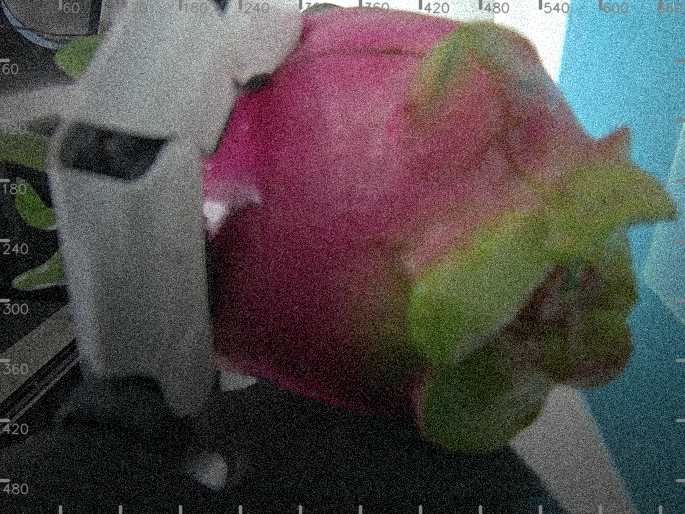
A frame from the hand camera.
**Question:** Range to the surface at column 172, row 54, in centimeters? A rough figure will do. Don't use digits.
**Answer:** eight centimetres

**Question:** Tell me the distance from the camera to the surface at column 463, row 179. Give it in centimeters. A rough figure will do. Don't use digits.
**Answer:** eight centimetres

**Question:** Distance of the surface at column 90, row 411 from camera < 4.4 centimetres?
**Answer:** no

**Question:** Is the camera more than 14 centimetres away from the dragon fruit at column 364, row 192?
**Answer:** no

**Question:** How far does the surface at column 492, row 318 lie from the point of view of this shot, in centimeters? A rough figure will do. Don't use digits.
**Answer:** eight centimetres

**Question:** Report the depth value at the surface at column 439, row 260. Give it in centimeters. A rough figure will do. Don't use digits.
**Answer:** eight centimetres

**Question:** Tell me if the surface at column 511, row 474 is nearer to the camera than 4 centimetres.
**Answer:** no

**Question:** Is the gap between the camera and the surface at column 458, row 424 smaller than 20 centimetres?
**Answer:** yes

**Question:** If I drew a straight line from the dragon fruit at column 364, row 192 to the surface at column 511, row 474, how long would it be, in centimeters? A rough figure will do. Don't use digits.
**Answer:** five centimetres

